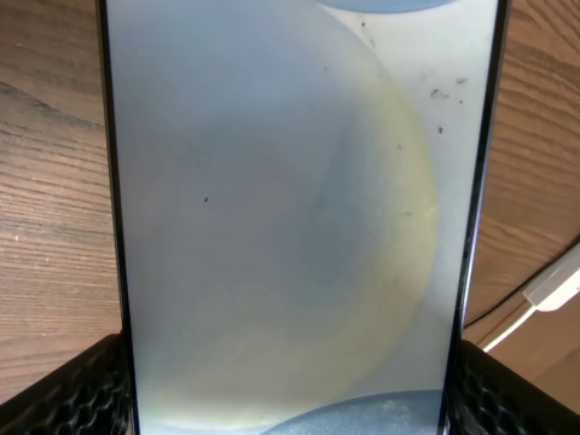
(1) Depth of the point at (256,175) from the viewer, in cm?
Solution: 7.8 centimetres
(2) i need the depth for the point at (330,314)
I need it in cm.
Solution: 8.7 centimetres
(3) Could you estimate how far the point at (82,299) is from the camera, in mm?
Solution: 235 millimetres
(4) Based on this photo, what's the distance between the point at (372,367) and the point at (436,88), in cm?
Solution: 6.2 centimetres
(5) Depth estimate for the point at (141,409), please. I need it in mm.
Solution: 96 millimetres
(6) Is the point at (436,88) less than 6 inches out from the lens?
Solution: yes
